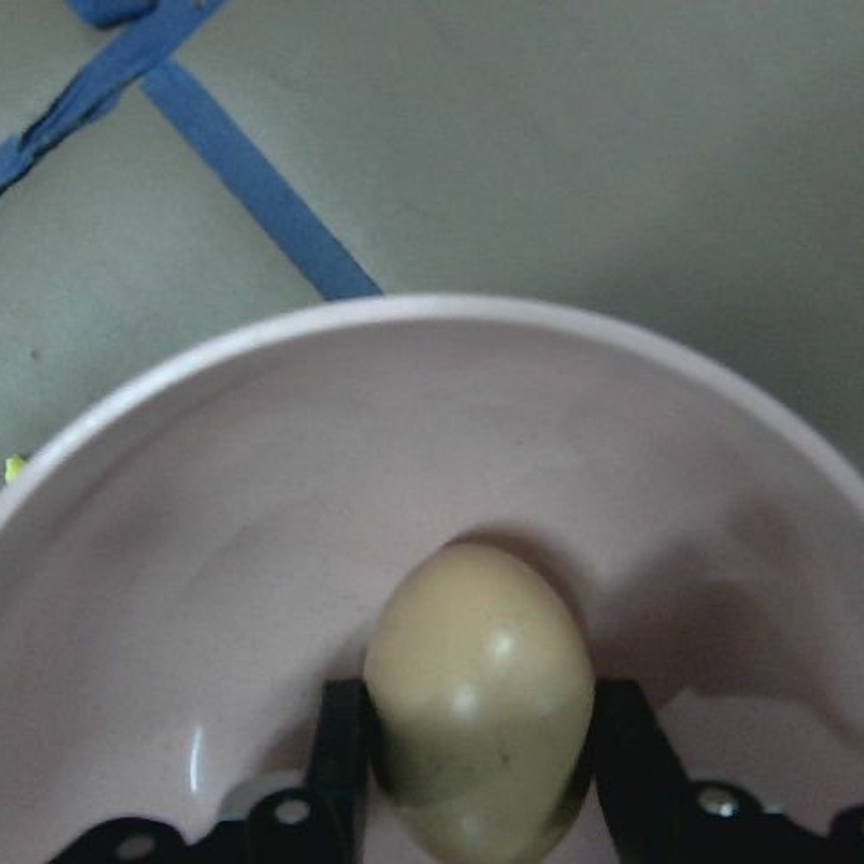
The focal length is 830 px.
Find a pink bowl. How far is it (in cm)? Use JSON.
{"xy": [130, 634], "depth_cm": 15.5}
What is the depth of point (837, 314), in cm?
17.7
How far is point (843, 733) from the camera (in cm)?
12.9
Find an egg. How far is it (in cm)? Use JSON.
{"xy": [477, 674], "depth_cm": 13.9}
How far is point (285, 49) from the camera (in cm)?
17.0
